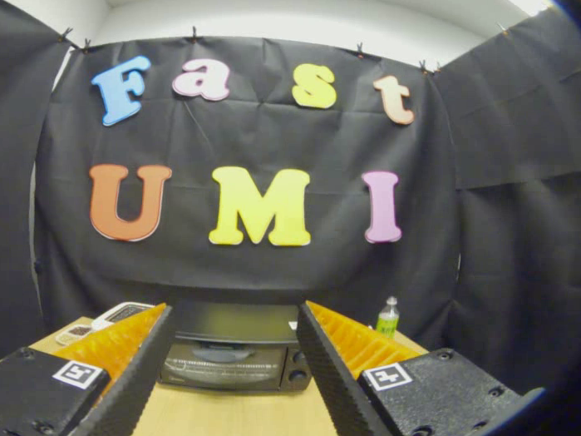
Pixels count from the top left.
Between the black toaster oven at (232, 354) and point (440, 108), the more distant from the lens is point (440, 108).
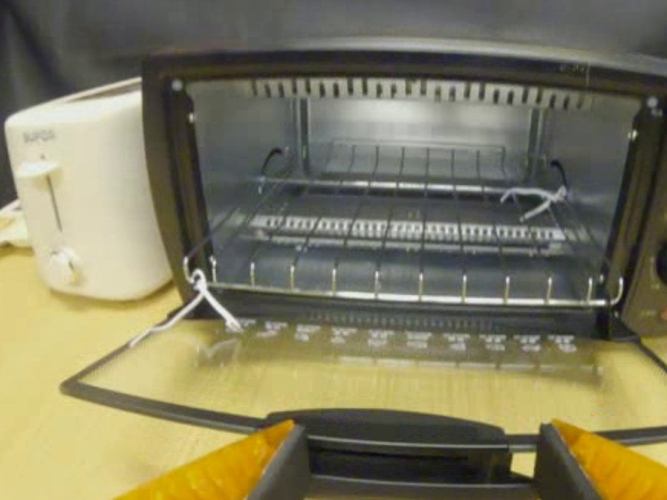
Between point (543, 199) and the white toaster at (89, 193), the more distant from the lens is point (543, 199).
